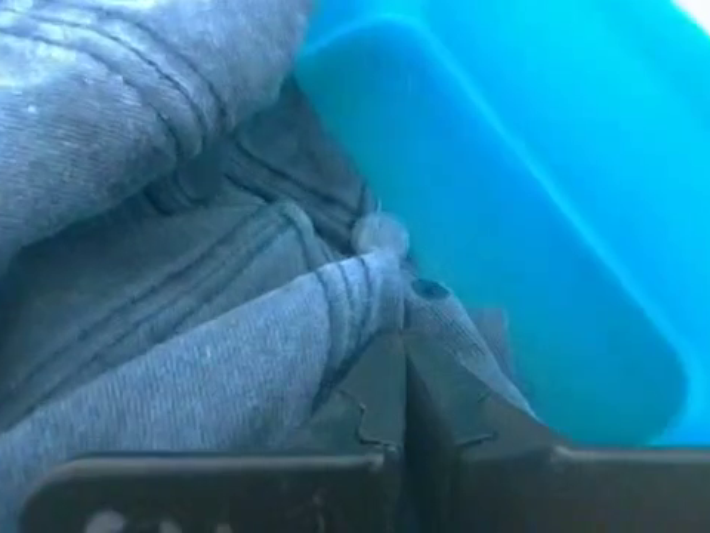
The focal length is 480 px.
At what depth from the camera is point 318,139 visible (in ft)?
0.453

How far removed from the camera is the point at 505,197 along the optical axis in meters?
0.134

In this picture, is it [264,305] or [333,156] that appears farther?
[333,156]

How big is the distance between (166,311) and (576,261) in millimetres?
104

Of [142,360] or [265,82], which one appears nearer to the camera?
[142,360]

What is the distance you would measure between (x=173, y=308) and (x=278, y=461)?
0.072 meters

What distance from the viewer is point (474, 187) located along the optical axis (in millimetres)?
135

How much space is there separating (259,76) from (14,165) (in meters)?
0.049

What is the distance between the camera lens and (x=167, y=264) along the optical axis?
0.337 feet

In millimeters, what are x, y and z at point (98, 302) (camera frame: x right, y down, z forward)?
(-51, 7, 95)

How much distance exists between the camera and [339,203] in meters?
0.131

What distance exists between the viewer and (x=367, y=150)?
0.460ft

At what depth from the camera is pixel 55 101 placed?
8.1 cm

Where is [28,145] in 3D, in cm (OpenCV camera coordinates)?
(-5.4, -2.0, 7.9)

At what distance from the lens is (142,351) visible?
0.305 ft

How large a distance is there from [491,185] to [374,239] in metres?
0.038

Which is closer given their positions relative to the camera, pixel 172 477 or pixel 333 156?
pixel 172 477

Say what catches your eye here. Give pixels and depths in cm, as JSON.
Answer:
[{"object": "blue hat", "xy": [139, 252], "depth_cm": 10.3}]
